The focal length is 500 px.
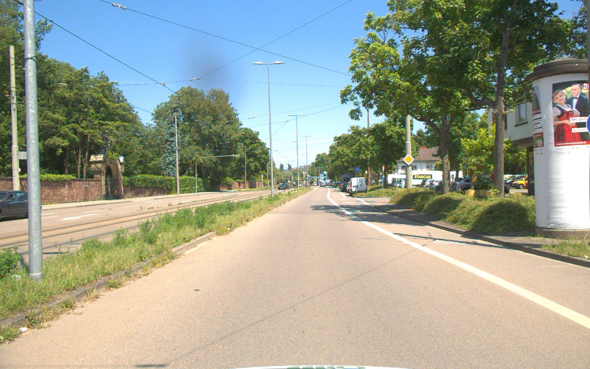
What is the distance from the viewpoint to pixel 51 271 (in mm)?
7538

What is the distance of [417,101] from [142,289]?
55.5 ft

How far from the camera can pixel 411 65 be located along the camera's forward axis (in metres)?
17.9

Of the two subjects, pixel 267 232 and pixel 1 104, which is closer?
pixel 267 232

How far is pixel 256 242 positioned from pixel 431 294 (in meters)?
6.53

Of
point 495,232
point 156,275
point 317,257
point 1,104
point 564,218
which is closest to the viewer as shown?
point 156,275

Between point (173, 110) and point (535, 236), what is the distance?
69.8 metres

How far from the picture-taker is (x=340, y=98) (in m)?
26.8

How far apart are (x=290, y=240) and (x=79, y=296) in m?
7.17

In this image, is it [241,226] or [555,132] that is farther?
[241,226]

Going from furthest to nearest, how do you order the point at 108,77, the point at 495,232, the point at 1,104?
the point at 108,77
the point at 1,104
the point at 495,232

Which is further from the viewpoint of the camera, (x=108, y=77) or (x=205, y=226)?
(x=108, y=77)

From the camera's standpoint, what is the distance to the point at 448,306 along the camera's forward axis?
20.7 feet

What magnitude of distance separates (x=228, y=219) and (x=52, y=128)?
1483 inches

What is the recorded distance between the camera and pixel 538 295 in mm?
6699

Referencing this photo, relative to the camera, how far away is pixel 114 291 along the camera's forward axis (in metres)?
7.02

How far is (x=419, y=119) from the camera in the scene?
83.0 feet

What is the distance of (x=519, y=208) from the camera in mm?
14242

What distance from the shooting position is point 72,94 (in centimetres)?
4629

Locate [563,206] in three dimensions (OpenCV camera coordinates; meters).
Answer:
(6.30, 0.57, 11.85)

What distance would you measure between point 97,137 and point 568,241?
47534 millimetres

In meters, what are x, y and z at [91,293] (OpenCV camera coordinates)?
(-2.81, 1.43, 6.68)

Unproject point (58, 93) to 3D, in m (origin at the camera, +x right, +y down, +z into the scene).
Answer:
(-22.19, -7.73, 45.68)
